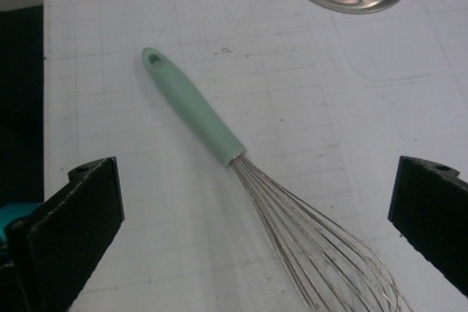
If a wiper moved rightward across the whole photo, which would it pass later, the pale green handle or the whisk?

the whisk

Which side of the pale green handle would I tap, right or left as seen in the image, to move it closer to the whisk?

left

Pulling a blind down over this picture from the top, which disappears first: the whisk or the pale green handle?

the pale green handle

